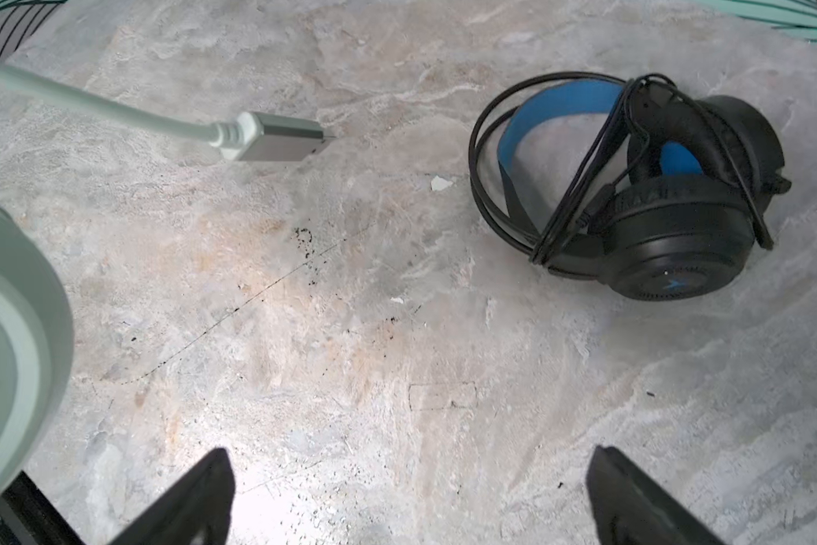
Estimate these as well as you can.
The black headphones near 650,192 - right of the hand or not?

yes

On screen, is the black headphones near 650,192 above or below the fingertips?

above

